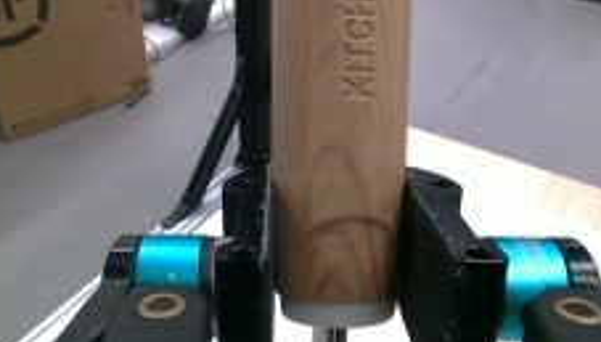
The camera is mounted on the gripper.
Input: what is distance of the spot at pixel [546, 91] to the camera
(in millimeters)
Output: Around 2186 mm.
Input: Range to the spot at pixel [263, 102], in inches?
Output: I'd estimate 60.7 in.
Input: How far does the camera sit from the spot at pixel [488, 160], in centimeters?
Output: Somewhere near 70.5 cm.
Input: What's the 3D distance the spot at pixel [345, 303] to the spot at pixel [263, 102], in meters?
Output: They're about 1.458 m apart.
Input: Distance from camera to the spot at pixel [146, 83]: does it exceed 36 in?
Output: Yes.
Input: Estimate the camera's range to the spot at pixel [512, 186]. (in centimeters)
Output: About 66.3 cm from the camera.
